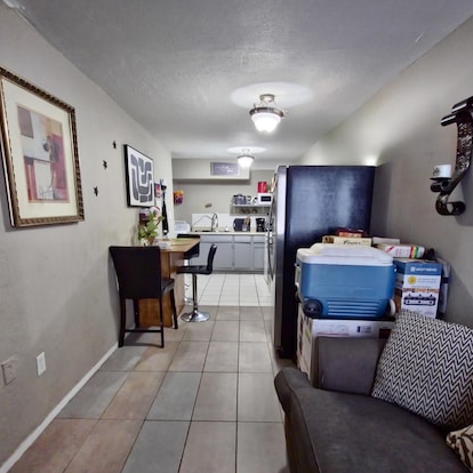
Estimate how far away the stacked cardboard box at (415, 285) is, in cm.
158.4
